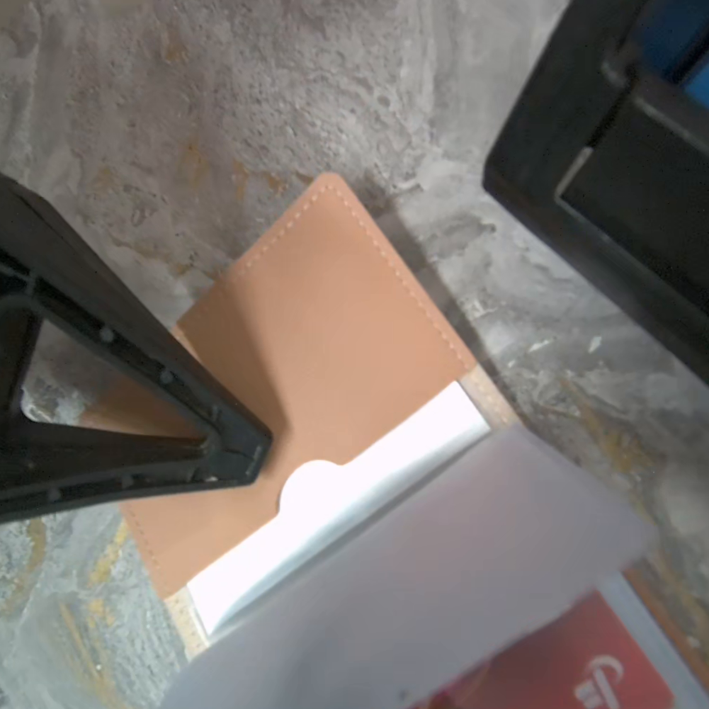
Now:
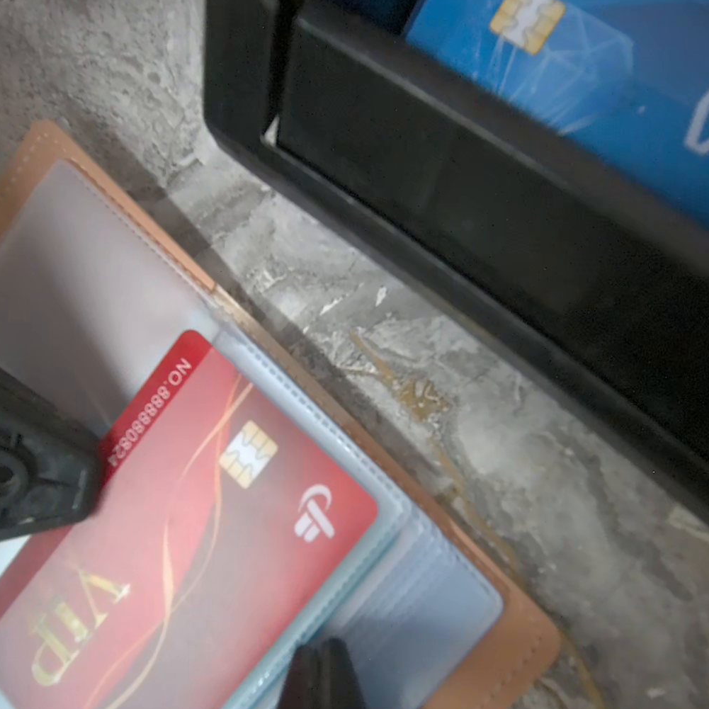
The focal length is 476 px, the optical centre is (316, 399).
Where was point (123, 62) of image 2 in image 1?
[353, 82]
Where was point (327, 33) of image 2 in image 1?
[657, 110]
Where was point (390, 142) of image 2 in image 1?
[702, 221]
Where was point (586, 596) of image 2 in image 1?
out of view
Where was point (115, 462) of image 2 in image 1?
moved
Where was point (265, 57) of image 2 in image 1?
[590, 126]
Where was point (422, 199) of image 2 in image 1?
out of view
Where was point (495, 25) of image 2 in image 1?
out of view
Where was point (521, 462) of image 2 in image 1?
out of view
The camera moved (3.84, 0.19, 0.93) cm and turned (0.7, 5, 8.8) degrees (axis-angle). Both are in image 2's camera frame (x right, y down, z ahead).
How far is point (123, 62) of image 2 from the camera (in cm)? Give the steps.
Same point in image 1: (353, 82)
Lens distortion: small, but non-square pixels can throw off triangulation
Depth ≈ 12.9 cm
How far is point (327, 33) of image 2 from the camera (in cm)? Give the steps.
Same point in image 1: (657, 110)
Lens distortion: small, but non-square pixels can throw off triangulation
Depth ≈ 6.7 cm
